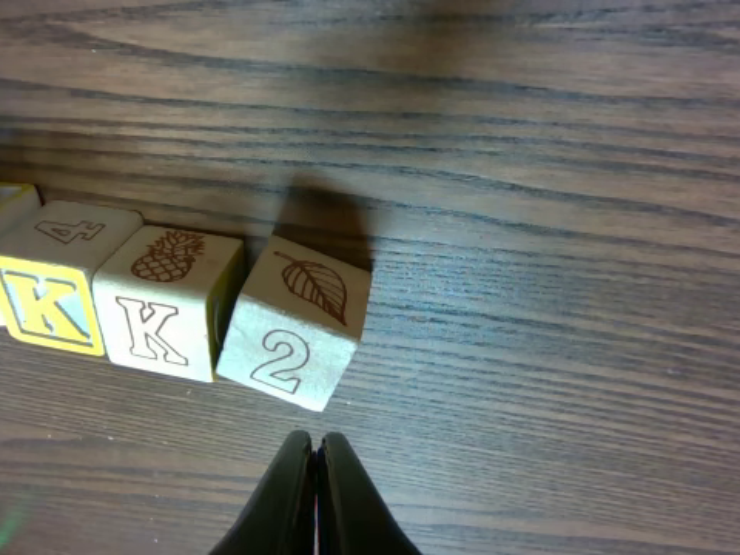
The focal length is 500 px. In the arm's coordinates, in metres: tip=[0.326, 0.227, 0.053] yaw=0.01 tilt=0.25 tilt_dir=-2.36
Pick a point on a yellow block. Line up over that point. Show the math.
Yellow block: at (42, 292)
Spot straight below the gripper: (335, 354)
Offset right in the picture ≈ -0.076 m
Offset up in the picture ≈ 0.007 m
Picture right, in the arm's axes = (cos(yaw), sin(yaw)) = (cos(0.01), sin(0.01)) = (1.000, 0.010)
Picture up, in the arm's axes = (-sin(yaw), cos(yaw)) = (-0.010, 1.000)
Move = offset right * picture right + offset up * picture up = -0.076 * (1.000, 0.010) + 0.007 * (-0.010, 1.000) = (-0.076, 0.006) m
Goal = tip + move = (0.326, 0.227) + (-0.076, 0.006) = (0.250, 0.233) m
Distance to move = sqrt((-0.076)^2 + 0.006^2) = 0.076 m
Already lined up (within 0.02 m)? 0.076 >= 0.02, so no
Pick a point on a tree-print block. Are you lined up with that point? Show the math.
Tree-print block: at (298, 316)
Spot straight below the gripper: (335, 354)
Offset right in the picture ≈ -0.009 m
Offset up in the picture ≈ 0.009 m
Picture right, in the arm's axes = (cos(yaw), sin(yaw)) = (cos(0.01), sin(0.01)) = (1.000, 0.010)
Picture up, in the arm's axes = (-sin(yaw), cos(yaw)) = (-0.010, 1.000)
Move = offset right * picture right + offset up * picture up = -0.009 * (1.000, 0.010) + 0.009 * (-0.010, 1.000) = (-0.009, 0.009) m
Goal = tip + move = (0.326, 0.227) + (-0.009, 0.009) = (0.317, 0.236) m
Distance to move = sqrt((-0.009)^2 + 0.009^2) = 0.013 m
Lined up (within 0.02 m)? 0.013 < 0.02, so yes
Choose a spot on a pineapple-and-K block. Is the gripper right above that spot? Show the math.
Pineapple-and-K block: at (168, 279)
Spot straight below the gripper: (335, 354)
Offset right in the picture ≈ -0.042 m
Offset up in the picture ≈ 0.011 m
Picture right, in the arm's axes = (cos(yaw), sin(yaw)) = (cos(0.01), sin(0.01)) = (1.000, 0.010)
Picture up, in the arm's axes = (-sin(yaw), cos(yaw)) = (-0.010, 1.000)
Move = offset right * picture right + offset up * picture up = -0.042 * (1.000, 0.010) + 0.011 * (-0.010, 1.000) = (-0.042, 0.011) m
Goal = tip + move = (0.326, 0.227) + (-0.042, 0.011) = (0.284, 0.238) m
Distance to move = sqrt((-0.042)^2 + 0.011^2) = 0.043 m
Lined up (within 0.02 m)? 0.043 >= 0.02, so no
